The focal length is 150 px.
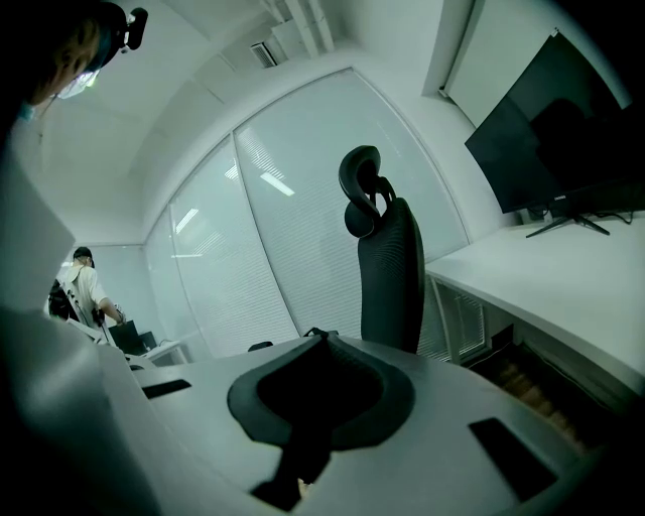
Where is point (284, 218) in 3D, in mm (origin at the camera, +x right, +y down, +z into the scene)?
(-267, -281, 989)

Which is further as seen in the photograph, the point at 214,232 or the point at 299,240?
the point at 214,232

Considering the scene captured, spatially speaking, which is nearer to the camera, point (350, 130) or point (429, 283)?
point (429, 283)

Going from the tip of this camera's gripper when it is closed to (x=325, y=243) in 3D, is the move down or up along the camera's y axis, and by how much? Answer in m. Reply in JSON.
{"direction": "up", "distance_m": 0.155}

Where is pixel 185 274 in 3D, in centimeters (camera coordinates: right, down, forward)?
(-150.4, 16.0, 132.0)

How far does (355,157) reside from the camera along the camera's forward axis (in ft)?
0.811

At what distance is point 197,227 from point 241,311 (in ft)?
3.113

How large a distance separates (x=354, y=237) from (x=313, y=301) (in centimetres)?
48.3

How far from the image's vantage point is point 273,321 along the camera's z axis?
3.463 ft

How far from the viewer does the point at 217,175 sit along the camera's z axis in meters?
1.140

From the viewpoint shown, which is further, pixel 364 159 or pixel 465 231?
pixel 465 231

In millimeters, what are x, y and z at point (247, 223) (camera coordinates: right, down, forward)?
(-582, -278, 1067)

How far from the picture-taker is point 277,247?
1.013m

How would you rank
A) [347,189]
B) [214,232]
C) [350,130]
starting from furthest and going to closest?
1. [214,232]
2. [350,130]
3. [347,189]

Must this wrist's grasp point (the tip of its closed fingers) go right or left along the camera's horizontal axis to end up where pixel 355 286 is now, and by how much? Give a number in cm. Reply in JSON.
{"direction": "right", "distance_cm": 19.3}

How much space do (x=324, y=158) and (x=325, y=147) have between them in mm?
89

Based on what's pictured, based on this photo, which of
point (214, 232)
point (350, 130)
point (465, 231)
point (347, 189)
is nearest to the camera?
point (347, 189)

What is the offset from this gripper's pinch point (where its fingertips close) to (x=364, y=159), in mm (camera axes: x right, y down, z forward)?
(86, -251, 158)

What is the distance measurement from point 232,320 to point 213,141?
5.952 ft

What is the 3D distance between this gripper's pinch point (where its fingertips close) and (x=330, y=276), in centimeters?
83.2

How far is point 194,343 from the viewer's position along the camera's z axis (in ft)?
4.563

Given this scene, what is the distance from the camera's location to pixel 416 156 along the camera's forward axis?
2.503 ft

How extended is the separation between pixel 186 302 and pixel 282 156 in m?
1.806

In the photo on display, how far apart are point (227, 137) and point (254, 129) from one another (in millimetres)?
348

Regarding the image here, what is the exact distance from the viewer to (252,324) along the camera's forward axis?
3.640 ft

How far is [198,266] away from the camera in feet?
4.101

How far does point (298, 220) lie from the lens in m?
0.966
